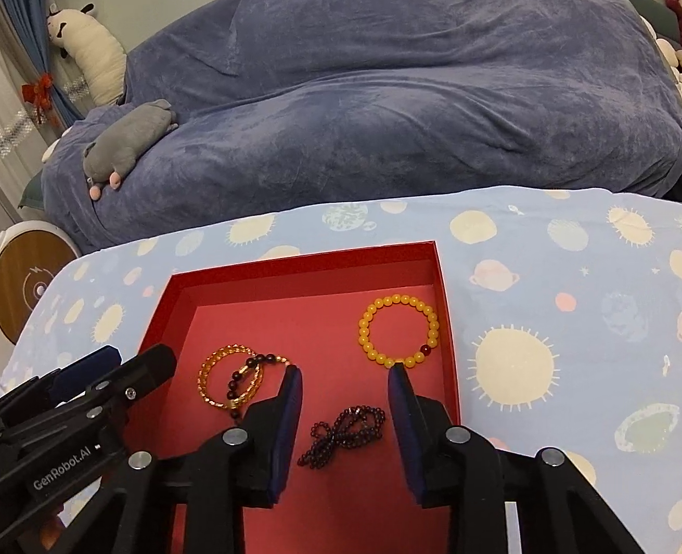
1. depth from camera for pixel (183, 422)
roughly 22.7 cm
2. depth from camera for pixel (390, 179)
roughly 74.6 cm
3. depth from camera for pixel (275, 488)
roughly 6.6 cm
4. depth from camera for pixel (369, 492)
roughly 16.7 cm
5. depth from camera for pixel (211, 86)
roughly 107.9 cm
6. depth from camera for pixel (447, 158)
roughly 68.6 cm
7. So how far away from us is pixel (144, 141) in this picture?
roughly 93.3 cm
